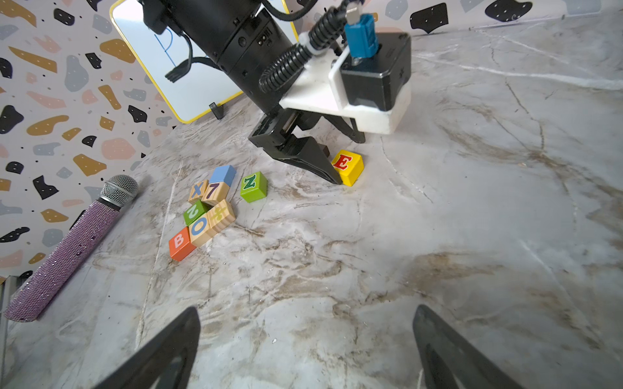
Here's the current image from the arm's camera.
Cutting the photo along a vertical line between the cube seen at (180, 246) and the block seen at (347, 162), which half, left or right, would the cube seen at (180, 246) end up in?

left

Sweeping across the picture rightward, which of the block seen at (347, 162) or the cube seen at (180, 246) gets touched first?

the cube

